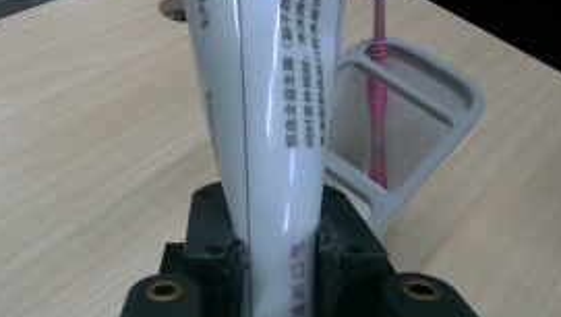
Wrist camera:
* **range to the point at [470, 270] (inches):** 12.6
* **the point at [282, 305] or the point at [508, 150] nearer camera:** point at [282, 305]
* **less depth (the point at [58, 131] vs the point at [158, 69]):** point at [58, 131]
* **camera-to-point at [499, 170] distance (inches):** 15.5
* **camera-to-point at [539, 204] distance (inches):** 14.9
